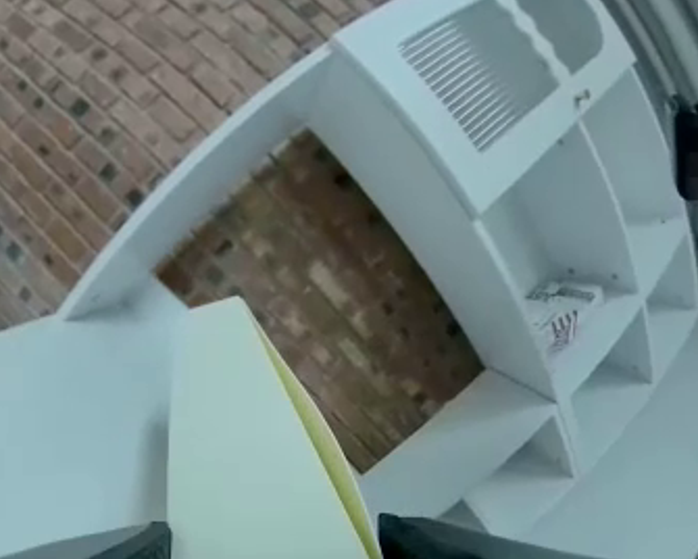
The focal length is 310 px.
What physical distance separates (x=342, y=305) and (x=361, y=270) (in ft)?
0.295

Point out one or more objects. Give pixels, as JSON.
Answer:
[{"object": "panel", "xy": [244, 462]}]

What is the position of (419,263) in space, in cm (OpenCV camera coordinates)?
(15.0, -3.5, 70.1)

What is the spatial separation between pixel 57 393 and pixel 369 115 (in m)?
0.529

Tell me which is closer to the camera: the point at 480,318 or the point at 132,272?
the point at 132,272

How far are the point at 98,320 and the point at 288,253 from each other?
1.326 ft

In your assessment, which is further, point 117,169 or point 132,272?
point 117,169

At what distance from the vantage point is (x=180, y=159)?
607 mm

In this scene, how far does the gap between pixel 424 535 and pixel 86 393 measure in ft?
1.221

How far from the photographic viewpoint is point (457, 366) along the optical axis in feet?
2.728

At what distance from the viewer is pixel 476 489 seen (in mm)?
736

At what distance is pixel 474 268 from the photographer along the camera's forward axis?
0.537 meters

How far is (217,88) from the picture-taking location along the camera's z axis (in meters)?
0.624

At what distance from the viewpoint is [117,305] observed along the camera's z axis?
472mm

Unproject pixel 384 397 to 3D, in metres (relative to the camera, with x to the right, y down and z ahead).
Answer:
(0.099, 0.293, 0.775)

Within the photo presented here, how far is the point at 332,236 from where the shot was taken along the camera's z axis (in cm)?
71.0

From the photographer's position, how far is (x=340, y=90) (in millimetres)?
459

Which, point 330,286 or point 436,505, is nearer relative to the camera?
point 436,505
